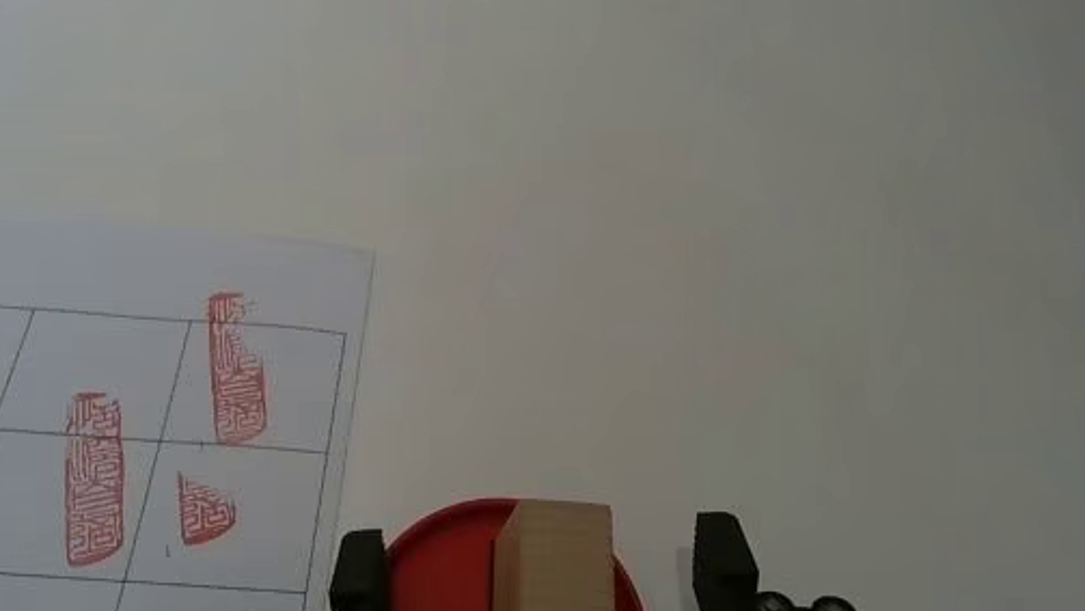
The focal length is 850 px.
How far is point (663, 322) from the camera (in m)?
0.246
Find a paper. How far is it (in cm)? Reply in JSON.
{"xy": [91, 419], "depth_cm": 21.0}
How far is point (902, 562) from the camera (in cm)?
22.2
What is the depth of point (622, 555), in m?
0.213
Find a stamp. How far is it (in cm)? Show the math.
Position in the image: (95, 467)
Endpoints: (94, 391), (94, 562)
Apparent size = 562 - 391 = 171 px
Actual size ≈ 4.3 cm
Distance = focal length * actual size / apparent size = 850 * 4.3 / 171 = 21.4 cm
